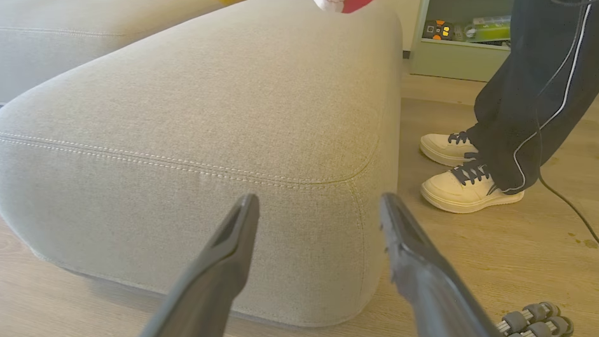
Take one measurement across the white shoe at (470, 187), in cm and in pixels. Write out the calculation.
Actual size ≈ 12.5 cm
Edges: (465, 163), (476, 211)
Apparent size = √((476 - 465)² + (211 - 163)²) = 49 px
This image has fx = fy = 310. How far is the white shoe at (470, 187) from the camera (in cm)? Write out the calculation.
Distance = focal length · actual size / apparent size = 310 · 12.5 / 49 = 79.1 cm
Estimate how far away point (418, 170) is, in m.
0.954
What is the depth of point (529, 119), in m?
0.621
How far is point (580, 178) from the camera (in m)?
0.926
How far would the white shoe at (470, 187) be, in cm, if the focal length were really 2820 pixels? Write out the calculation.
Distance = focal length · actual size / apparent size = 2820 · 12.5 / 49 = 719.4 cm
